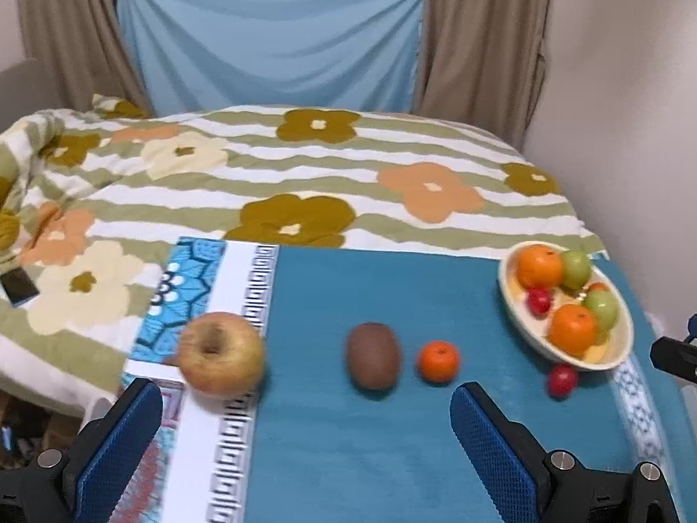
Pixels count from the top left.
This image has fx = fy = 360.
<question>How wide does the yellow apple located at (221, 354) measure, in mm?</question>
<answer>About 70 millimeters.</answer>
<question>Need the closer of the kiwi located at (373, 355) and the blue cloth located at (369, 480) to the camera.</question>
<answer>The blue cloth.</answer>
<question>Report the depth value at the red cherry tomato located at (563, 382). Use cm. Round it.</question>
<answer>About 27 centimeters.</answer>
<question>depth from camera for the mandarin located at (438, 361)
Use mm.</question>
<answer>About 292 millimeters.</answer>
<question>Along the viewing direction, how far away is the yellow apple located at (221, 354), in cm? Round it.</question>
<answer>About 26 centimeters.</answer>
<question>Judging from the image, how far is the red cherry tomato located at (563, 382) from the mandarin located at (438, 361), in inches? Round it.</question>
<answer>About 6 inches.</answer>
